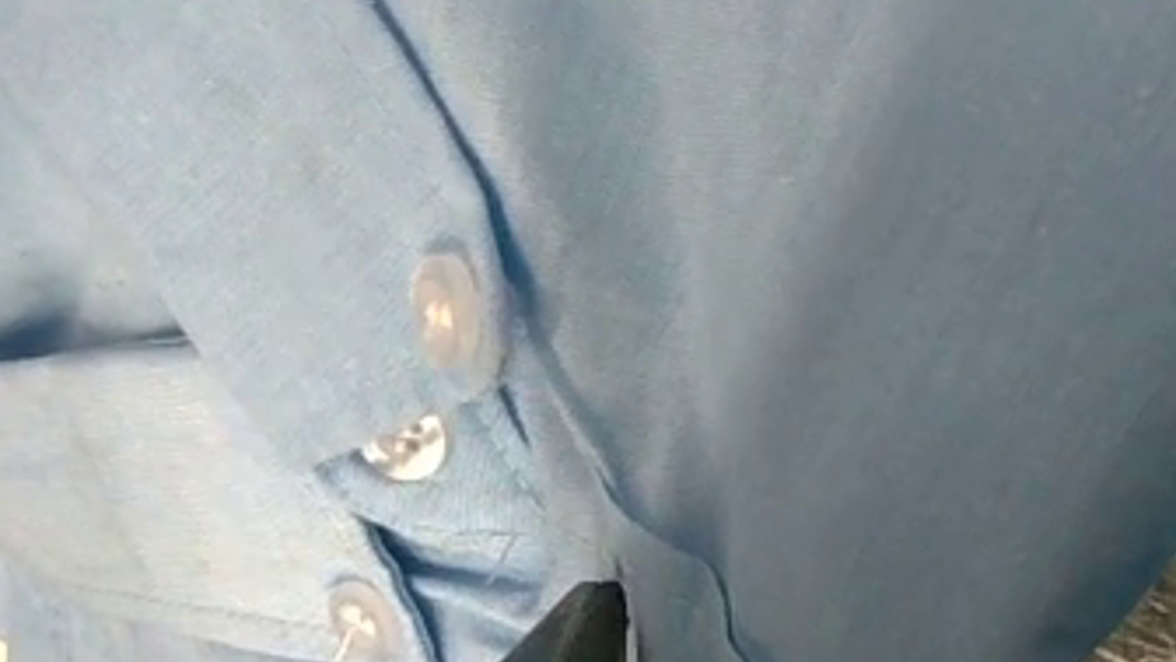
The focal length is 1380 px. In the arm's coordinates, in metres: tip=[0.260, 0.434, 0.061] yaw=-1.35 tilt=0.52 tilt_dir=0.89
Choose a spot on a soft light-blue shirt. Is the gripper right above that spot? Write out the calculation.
Soft light-blue shirt: at (757, 106)
Spot straight below the gripper: (767, 617)
Gap right in the image: about 0.003 m
Gap up in the image: about 0.057 m
Image right, in the arm's axes = (cos(yaw), sin(yaw)) = (cos(-1.35), sin(-1.35)) = (0.219, -0.976)
Image up, in the arm's axes = (-sin(yaw), cos(yaw)) = (0.976, 0.219)
Move = gap right * image right + gap up * image up = 0.003 * (0.219, -0.976) + 0.057 * (0.976, 0.219) = (0.056, 0.010) m
Target = tip + move = (0.260, 0.434) + (0.056, 0.010) = (0.316, 0.444) m
Distance to move = sqrt(0.056^2 + 0.010^2) = 0.057 m
Lined up (within 0.02 m)? 0.057 >= 0.02, so no
